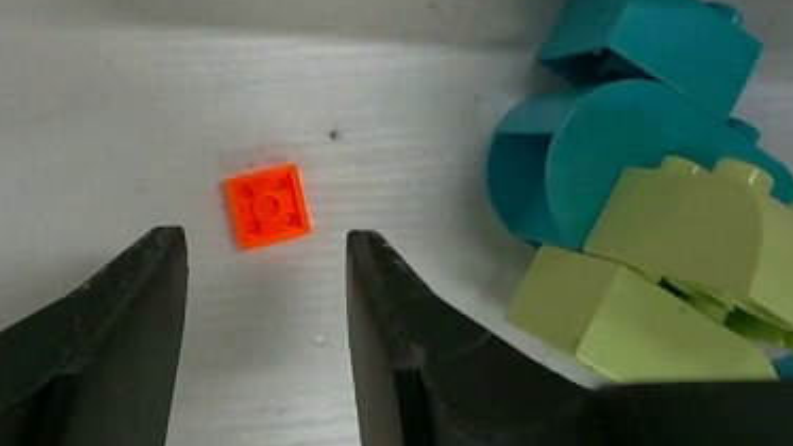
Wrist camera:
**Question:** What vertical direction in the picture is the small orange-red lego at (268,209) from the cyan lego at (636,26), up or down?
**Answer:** down

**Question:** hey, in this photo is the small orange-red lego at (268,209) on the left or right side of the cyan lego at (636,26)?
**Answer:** left

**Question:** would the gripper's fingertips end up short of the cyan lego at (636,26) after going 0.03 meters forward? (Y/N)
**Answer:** Y.

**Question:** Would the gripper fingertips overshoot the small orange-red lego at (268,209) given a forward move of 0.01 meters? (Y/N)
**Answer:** N.

